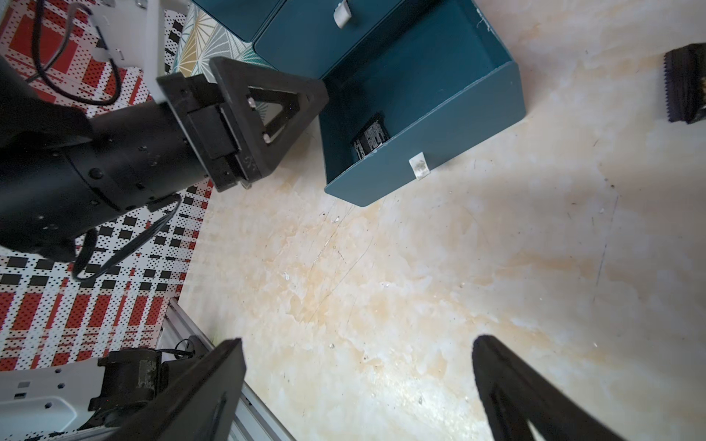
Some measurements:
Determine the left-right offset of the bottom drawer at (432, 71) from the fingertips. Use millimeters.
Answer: Best guess: 87 mm to the right.
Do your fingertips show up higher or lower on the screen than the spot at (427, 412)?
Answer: In the 2D image, the fingertips appear higher than the spot at (427, 412).
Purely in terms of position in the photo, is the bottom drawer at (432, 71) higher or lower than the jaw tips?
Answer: The bottom drawer at (432, 71) is higher in the photo.
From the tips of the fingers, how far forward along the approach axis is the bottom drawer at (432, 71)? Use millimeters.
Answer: 262 mm more.
